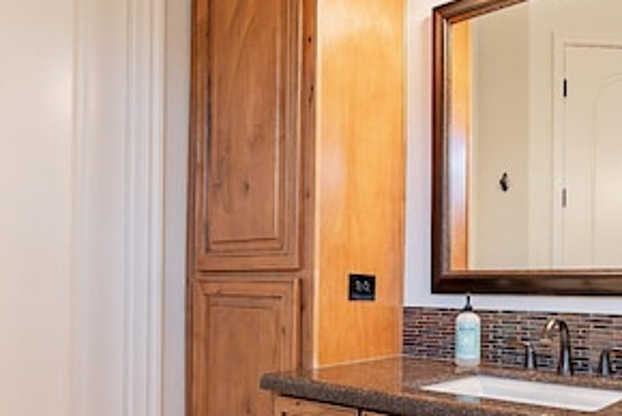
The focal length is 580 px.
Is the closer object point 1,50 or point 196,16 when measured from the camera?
point 1,50

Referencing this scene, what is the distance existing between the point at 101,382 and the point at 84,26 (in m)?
1.10

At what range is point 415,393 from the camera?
118 cm

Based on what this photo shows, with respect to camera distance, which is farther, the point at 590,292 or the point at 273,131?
the point at 273,131

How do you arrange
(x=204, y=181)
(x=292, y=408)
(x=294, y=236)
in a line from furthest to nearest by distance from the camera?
(x=204, y=181)
(x=294, y=236)
(x=292, y=408)

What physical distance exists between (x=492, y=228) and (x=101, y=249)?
1.22 metres

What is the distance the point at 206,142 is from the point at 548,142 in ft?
3.60

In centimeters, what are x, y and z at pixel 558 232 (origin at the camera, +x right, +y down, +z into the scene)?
(71, 7, 156)

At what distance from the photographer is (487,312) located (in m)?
1.65

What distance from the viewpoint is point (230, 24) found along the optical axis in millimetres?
1989

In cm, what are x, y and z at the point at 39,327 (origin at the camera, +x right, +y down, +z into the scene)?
(-77, 36, 179)

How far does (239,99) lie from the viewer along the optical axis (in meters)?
1.92

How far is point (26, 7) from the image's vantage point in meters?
1.87

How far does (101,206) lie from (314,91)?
78cm

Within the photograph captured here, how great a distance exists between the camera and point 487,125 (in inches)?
69.9

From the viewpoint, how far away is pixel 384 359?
176cm

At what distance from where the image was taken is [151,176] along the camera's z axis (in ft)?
6.53

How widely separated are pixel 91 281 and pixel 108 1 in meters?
0.89

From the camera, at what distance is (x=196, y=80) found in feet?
6.90

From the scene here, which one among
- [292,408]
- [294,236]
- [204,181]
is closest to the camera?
[292,408]

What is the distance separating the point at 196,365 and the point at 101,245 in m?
0.48

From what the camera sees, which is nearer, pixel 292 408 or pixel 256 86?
pixel 292 408

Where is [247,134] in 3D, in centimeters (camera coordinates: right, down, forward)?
(-18, -22, 187)
